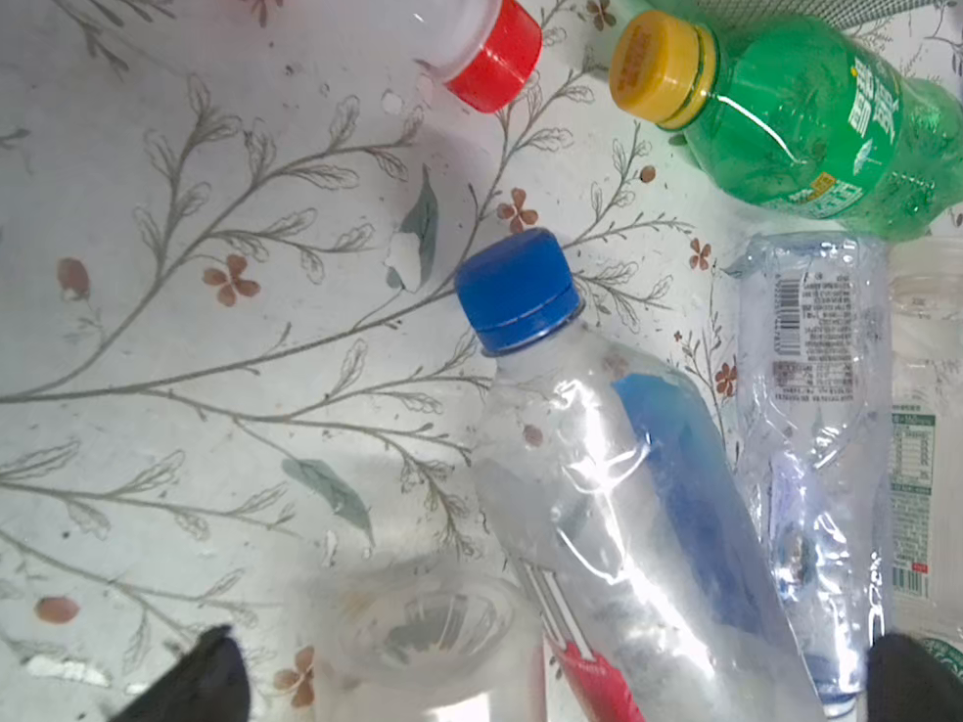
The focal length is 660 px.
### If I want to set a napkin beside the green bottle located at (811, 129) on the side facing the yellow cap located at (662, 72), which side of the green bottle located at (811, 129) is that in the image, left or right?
left

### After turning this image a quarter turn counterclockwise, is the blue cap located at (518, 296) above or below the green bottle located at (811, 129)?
below

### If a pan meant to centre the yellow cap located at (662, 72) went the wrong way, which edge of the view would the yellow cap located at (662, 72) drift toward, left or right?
right

